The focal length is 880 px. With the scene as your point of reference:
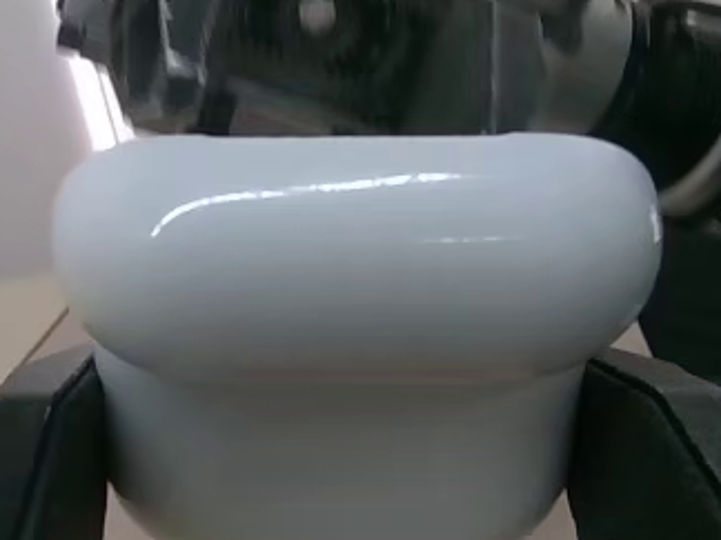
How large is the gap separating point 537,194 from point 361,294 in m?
0.02

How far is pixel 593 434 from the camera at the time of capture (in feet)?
0.30

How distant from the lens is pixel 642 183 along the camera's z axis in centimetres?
8.1

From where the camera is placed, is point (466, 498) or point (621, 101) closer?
point (466, 498)

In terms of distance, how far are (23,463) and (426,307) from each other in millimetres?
36

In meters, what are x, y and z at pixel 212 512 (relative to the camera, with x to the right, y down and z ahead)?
(-0.015, 0.025, 0.089)

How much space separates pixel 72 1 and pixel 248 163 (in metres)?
0.11

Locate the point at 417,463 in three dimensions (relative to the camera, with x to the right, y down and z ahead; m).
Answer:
(0.006, 0.020, 0.089)

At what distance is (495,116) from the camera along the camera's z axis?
6.13 inches

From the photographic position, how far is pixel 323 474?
0.292 feet

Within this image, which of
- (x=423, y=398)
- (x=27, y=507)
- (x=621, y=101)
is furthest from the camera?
(x=621, y=101)

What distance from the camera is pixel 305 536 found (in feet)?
0.30

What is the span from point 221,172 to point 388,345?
2.1cm

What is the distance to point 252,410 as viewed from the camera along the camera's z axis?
0.280ft

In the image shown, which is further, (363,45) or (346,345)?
(363,45)

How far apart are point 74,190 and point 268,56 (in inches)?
3.52

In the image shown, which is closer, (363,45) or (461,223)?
(461,223)

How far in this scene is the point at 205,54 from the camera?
141 millimetres

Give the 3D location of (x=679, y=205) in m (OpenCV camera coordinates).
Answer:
(0.104, -0.021, 0.305)

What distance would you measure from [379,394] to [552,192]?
25mm

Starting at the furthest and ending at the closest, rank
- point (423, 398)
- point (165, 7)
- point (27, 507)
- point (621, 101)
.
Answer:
point (621, 101) → point (165, 7) → point (423, 398) → point (27, 507)

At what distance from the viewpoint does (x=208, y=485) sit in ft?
0.29

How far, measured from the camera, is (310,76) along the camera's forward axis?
161 mm
